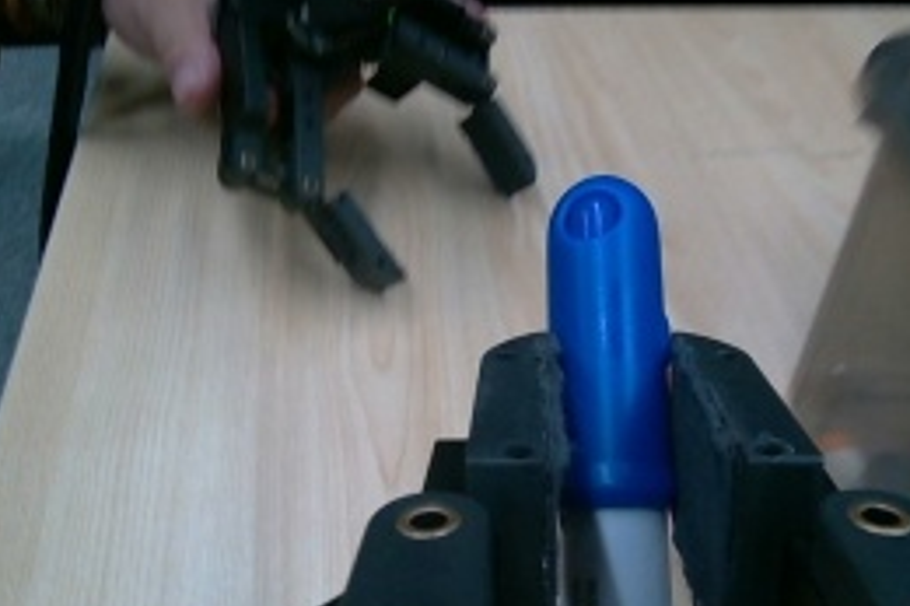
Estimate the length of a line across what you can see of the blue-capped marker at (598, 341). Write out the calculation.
Real span ≈ 1.4 cm
Opposite edges: (558, 343), (667, 340)
Span in the image = √((667 − 558)² + (343 − 340)²) = 109 px
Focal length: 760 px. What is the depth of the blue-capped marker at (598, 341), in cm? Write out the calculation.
Distance from the camera = focal length × real span / span in the image = 760 × 1.4 / 109 = 9.8 cm
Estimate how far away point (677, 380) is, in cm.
9.3
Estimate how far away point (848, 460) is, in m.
0.240
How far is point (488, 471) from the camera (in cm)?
7.0
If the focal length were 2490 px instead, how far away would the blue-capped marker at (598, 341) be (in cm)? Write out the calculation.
Distance from the camera = focal length × real span / span in the image = 2490 × 1.4 / 109 = 32.0 cm
